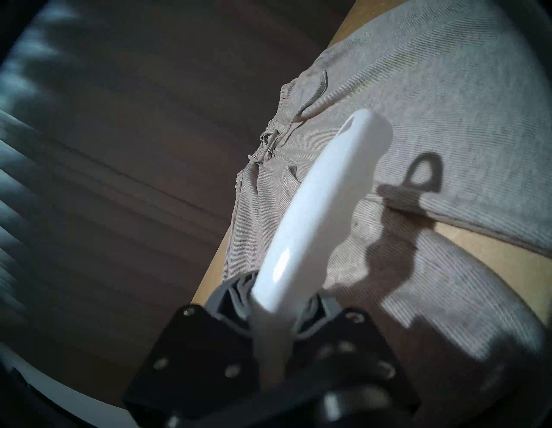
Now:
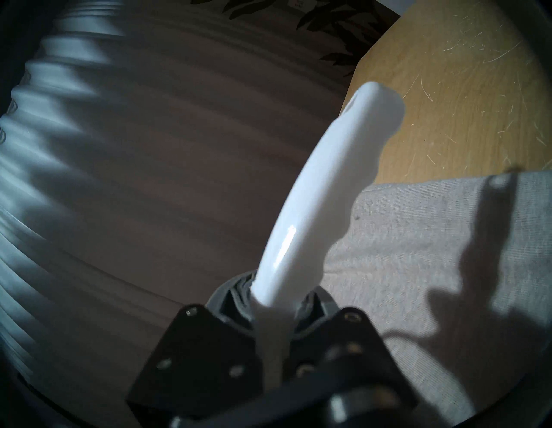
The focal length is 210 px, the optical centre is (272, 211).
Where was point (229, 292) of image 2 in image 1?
on the gripper
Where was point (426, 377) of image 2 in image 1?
[455, 119]
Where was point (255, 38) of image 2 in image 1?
out of view
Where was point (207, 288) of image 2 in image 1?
[194, 180]
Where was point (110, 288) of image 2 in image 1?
[94, 173]
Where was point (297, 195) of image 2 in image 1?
moved
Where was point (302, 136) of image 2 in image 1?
[315, 28]
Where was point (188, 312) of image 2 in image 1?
on the gripper
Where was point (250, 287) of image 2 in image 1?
on the gripper
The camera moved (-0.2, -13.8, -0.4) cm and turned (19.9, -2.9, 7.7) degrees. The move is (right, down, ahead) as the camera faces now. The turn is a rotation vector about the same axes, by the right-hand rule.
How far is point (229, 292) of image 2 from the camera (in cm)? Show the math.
In image 1: it moves with the camera, so can't triangulate
Depth ≈ 9.0 cm
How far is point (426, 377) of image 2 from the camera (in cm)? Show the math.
In image 1: (455, 119)
Lens distortion: too large to triangulate
Depth ≈ 10.9 cm
